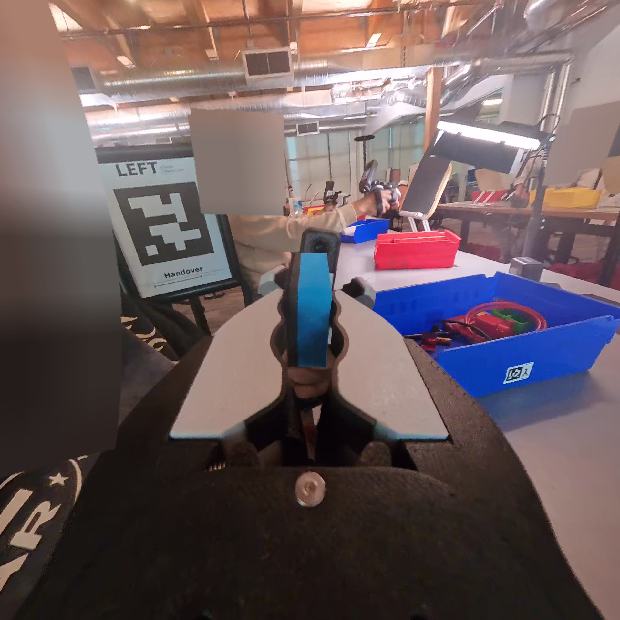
d(the spot at pixel column 230, row 392, the spot at pixel column 612, row 48) (m) = 6.6
distance from camera to the spot at pixel column 558, row 111 (m) = 4.3
nearer to lens (the spot at pixel column 422, row 233 / the spot at pixel column 502, row 55) = spot at pixel column 422, row 233
proximity winner the spot at pixel column 230, row 392 vs the spot at pixel column 493, row 180 = spot at pixel column 230, row 392
more distant: the spot at pixel column 147, row 332 or the spot at pixel column 612, row 48 = spot at pixel column 612, row 48
distance from the spot at pixel column 147, row 332 to the spot at pixel column 502, row 55 (m) = 6.1
